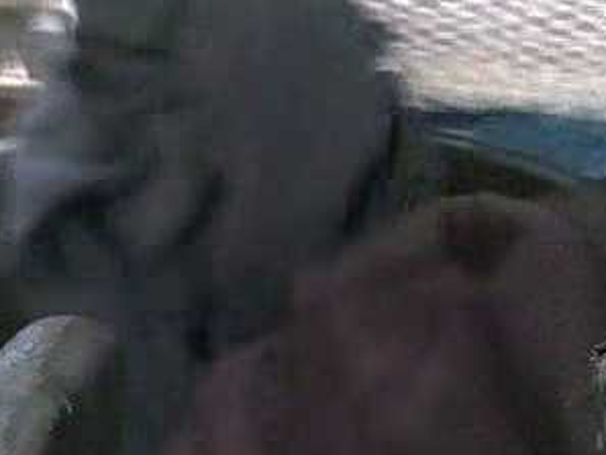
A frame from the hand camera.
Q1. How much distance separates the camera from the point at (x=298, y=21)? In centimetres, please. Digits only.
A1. 23.9

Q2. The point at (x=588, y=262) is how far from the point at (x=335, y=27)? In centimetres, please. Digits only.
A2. 10.4

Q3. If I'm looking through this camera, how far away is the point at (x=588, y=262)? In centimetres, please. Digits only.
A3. 18.3

